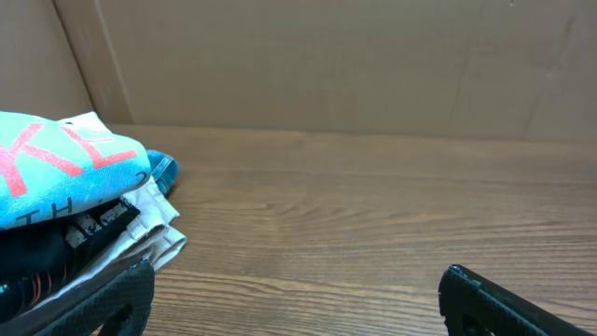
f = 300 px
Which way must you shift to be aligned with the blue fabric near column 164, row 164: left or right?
left

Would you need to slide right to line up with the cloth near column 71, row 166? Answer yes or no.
no

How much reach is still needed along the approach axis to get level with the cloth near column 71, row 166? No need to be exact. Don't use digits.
eleven centimetres

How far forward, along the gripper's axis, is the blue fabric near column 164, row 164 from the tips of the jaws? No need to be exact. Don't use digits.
twenty-nine centimetres

